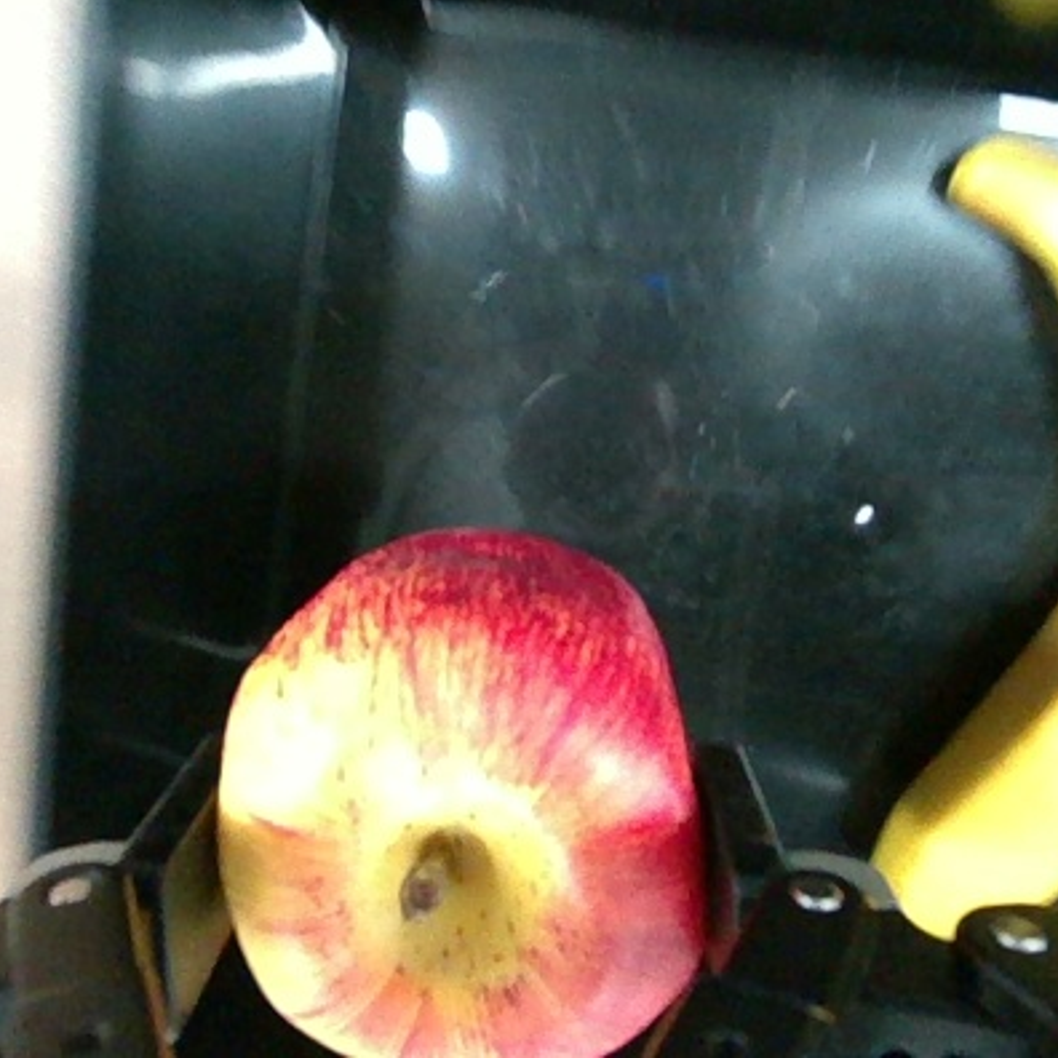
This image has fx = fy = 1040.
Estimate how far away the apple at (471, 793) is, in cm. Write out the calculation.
Physical size: about 6.0 cm
Endpoints: (220, 793), (693, 793)
Size in the image = 693 - 220 = 473 px
Distance = focal length * physical size / size in the image = 1040 * 6.0 / 473 = 13.2 cm
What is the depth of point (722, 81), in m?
0.251
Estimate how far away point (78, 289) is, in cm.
17.8
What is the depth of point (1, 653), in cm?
31.1
